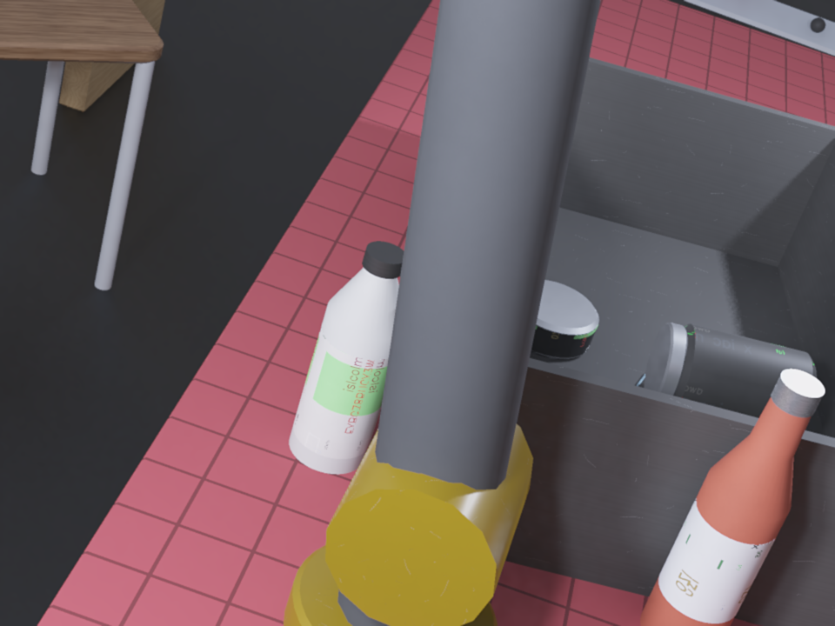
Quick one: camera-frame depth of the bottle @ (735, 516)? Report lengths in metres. 1.04m
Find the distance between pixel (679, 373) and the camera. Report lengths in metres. 1.30m
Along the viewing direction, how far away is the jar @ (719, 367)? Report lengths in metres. 1.30m
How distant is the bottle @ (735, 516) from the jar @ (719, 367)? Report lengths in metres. 0.28m
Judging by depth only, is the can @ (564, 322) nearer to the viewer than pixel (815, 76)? yep
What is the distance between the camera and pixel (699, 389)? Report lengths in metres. 1.30m
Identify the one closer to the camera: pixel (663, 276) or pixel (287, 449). pixel (287, 449)
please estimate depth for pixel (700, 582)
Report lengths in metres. 1.07m
